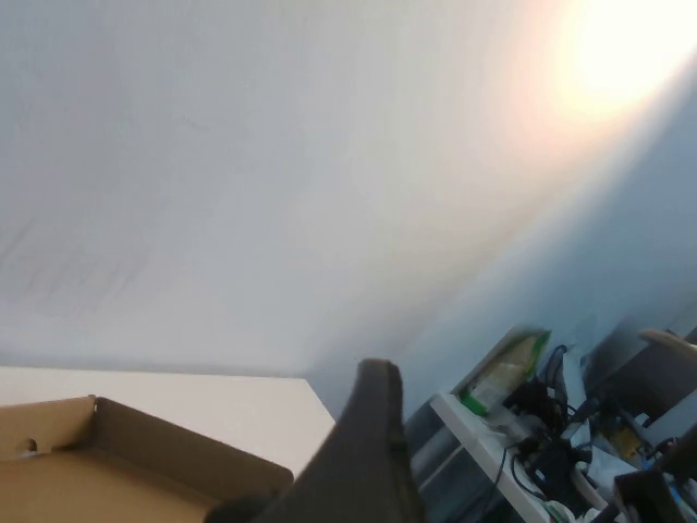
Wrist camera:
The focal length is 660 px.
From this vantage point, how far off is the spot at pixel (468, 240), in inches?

The distance between the lens and the spot at pixel (468, 240) is 39.8 in.

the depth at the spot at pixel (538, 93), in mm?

Measured from the camera, the spot at pixel (538, 93) is 854 mm away.

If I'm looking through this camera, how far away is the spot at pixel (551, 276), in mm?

The camera is separated from the spot at pixel (551, 276) by 1303 mm.

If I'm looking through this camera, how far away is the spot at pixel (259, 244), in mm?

The camera is separated from the spot at pixel (259, 244) by 729 mm.

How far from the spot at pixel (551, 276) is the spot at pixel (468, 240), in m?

distance from the spot at pixel (468, 240) to the spot at pixel (551, 276) is roughly 0.368 m

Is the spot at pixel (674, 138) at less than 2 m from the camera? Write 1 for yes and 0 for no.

1

